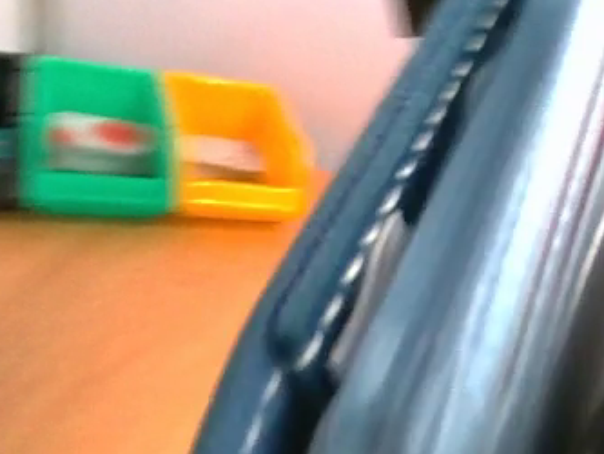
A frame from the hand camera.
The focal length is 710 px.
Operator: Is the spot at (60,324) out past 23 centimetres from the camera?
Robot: Yep.
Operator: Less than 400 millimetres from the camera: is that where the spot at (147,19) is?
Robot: Nope.
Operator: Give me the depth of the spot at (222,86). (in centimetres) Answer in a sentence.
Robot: Relative to the camera, the spot at (222,86) sits at a depth of 77.0 centimetres.
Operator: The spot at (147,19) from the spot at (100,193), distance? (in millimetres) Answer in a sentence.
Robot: The spot at (147,19) and the spot at (100,193) are 327 millimetres apart.
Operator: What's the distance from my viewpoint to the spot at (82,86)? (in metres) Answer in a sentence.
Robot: The spot at (82,86) appears at a camera distance of 0.729 metres.
